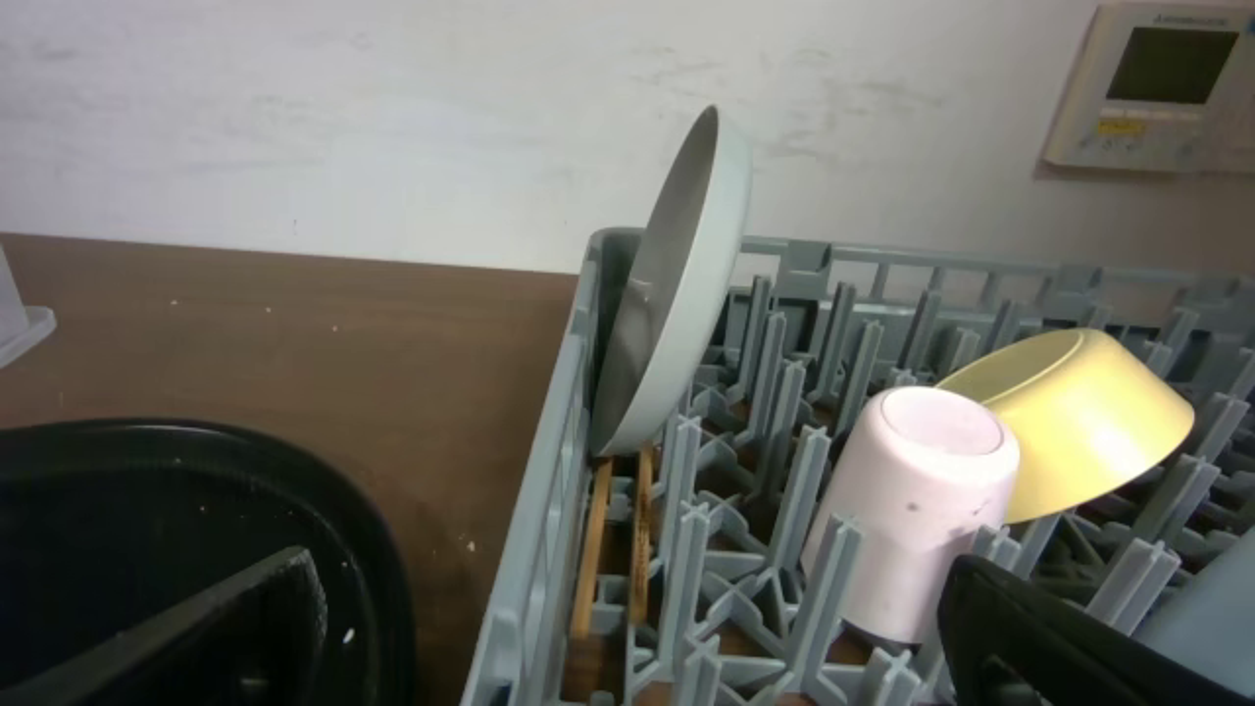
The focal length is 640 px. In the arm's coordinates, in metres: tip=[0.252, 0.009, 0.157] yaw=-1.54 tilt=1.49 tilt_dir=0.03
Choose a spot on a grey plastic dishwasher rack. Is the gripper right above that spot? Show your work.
Grey plastic dishwasher rack: pixel (820, 342)
Spot straight below the gripper: below the image
Gap right in the image ~ 0.152 m
Gap up in the image ~ 0.350 m
Image right, in the arm's axes = (cos(yaw), sin(yaw)) = (cos(-1.54), sin(-1.54)) = (0.031, -1.000)
Image up, in the arm's axes = (-sin(yaw), cos(yaw)) = (1.000, 0.031)
Move = gap right * image right + gap up * image up = 0.152 * (0.031, -1.000) + 0.350 * (1.000, 0.031) = (0.355, -0.141) m
New position = tip + move = (0.252, 0.009) + (0.355, -0.141) = (0.607, -0.132) m
Distance to move = sqrt(0.355**2 + (-0.141)**2) = 0.382 m
Lined up (within 0.02 m)? 0.382 >= 0.02, so no
